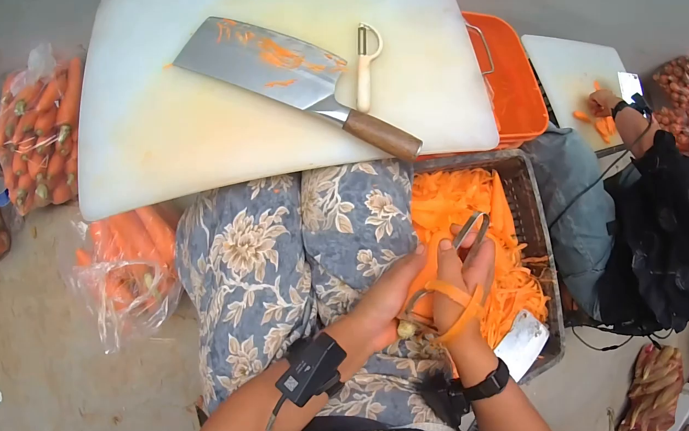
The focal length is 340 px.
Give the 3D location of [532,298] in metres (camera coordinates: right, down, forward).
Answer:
(0.416, 0.175, 0.647)

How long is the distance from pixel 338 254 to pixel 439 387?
19.5cm

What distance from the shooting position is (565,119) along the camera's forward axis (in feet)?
2.298

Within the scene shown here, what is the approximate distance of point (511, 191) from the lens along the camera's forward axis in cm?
70.6

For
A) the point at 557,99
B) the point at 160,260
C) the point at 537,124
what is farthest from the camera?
the point at 557,99

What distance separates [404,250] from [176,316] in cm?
59.1

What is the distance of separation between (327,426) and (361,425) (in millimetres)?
37

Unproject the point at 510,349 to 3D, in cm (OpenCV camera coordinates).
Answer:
(34.6, 27.3, 60.1)

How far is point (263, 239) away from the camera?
0.390m

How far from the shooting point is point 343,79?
38.3 cm

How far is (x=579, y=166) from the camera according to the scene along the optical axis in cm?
59.9

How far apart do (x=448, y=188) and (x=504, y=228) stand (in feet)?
0.578

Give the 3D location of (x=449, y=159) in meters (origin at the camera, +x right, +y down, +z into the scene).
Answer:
(0.193, -0.108, 0.604)

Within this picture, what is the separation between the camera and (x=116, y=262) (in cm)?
46.2

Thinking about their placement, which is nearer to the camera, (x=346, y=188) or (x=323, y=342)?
(x=323, y=342)

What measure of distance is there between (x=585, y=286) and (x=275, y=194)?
0.748 metres

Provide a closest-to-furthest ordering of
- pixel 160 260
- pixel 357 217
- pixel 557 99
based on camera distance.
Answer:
pixel 357 217 < pixel 160 260 < pixel 557 99

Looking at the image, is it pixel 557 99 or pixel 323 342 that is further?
pixel 557 99

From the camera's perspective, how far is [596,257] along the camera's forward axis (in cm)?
61.9

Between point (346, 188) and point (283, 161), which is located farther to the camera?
point (346, 188)

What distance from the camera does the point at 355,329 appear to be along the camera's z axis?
0.334 m

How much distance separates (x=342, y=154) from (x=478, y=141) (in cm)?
18.5

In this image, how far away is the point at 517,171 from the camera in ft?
2.216
